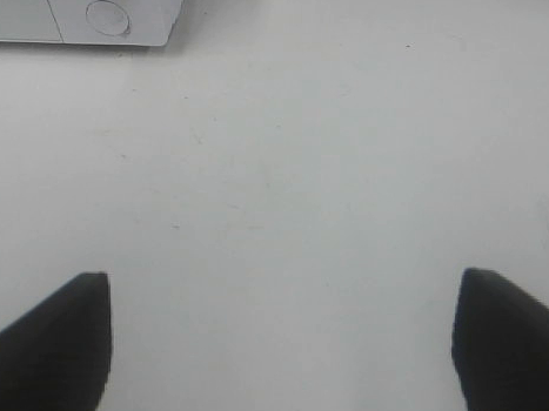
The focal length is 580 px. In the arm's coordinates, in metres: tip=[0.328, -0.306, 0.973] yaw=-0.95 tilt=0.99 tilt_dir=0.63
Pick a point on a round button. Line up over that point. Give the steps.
Round button: pixel (107, 15)
Going straight down, the gripper lands: below the picture
Gap right in the picture ≈ -0.142 m
Gap up in the picture ≈ 0.348 m
Picture right, in the arm's axes = (cos(yaw), sin(yaw)) = (cos(-0.95), sin(-0.95)) = (0.582, -0.813)
Picture up, in the arm's axes = (-sin(yaw), cos(yaw)) = (0.813, 0.582)
Move = gap right · picture right + gap up · picture up = -0.142 · (0.582, -0.813) + 0.348 · (0.813, 0.582) = (0.200, 0.318) m
Goal = tip + move = (0.328, -0.306) + (0.200, 0.318) = (0.528, 0.012) m
Distance to move = √(0.200² + 0.318²) = 0.376 m
Already lined up (within 0.02 m)? 0.376 ≥ 0.02, so no
